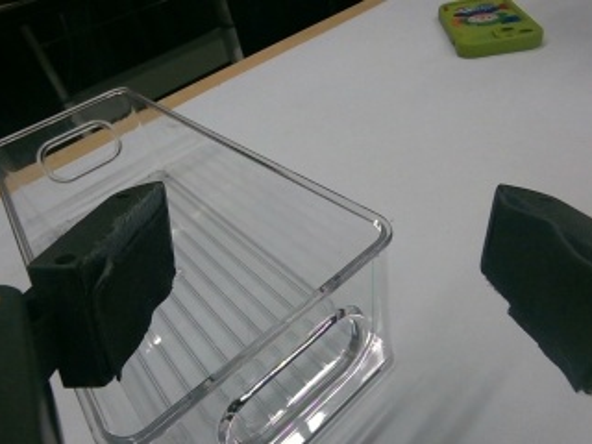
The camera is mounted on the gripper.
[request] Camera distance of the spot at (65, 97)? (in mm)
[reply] 1449
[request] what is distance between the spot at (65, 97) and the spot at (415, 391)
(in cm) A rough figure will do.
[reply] 165
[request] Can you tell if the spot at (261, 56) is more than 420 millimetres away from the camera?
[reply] yep
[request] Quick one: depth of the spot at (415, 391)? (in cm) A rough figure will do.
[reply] 16
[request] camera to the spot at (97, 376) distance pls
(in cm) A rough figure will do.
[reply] 7
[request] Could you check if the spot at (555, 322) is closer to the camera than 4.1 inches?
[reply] yep
